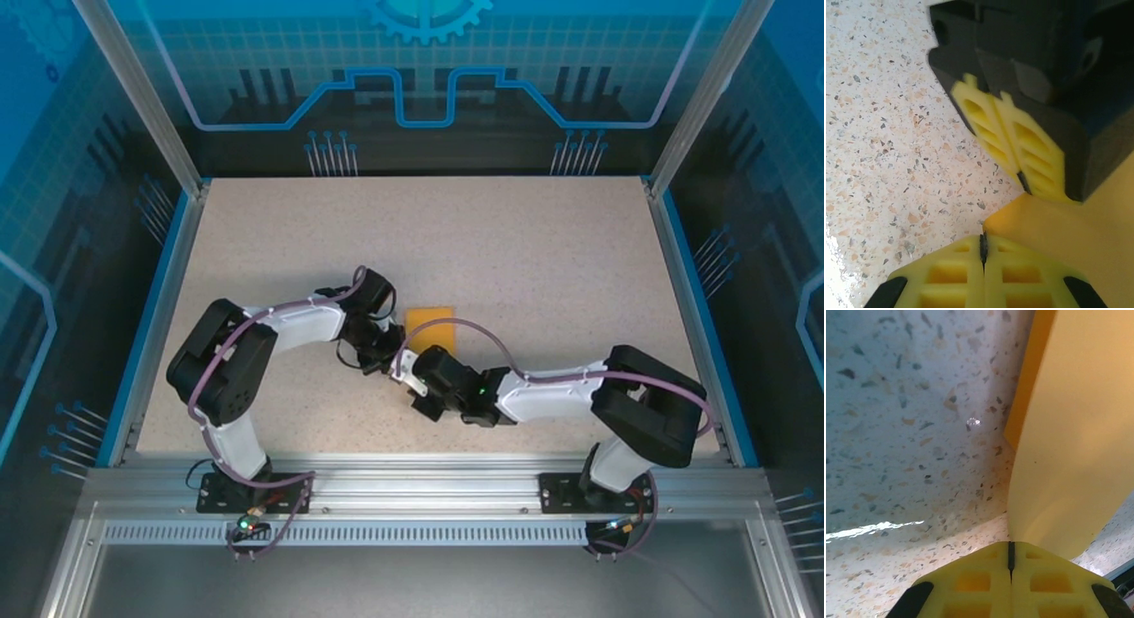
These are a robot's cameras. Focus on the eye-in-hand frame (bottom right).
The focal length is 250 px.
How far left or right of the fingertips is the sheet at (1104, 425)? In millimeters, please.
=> 36 millimeters to the right
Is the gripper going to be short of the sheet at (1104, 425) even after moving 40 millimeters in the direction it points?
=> No
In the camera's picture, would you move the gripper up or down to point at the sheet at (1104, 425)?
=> Up
